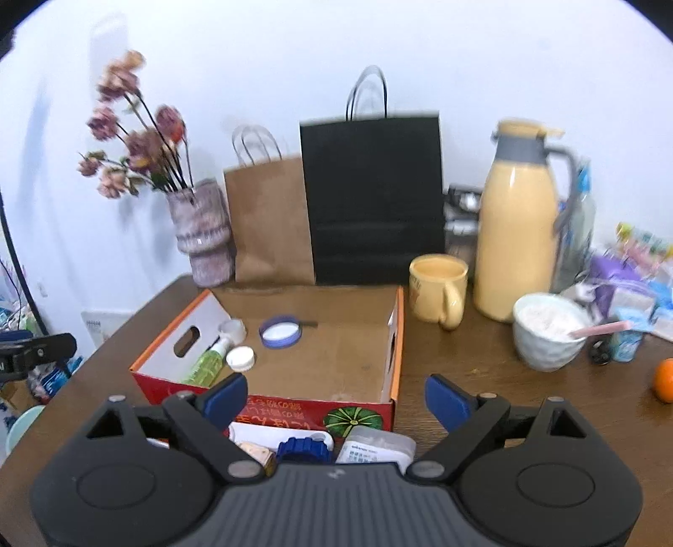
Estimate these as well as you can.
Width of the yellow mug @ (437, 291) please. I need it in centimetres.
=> My estimate is 9.0 cm.
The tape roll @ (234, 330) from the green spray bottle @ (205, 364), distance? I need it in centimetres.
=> roughly 8.4 cm
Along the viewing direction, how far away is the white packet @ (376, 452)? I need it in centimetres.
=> Its depth is about 25.0 cm.
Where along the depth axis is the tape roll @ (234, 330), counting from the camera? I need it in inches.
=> About 18.8 in.
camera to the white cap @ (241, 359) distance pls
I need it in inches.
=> The camera is 16.8 in from the white cap @ (241, 359).
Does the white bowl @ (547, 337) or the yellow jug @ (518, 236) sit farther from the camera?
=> It would be the yellow jug.
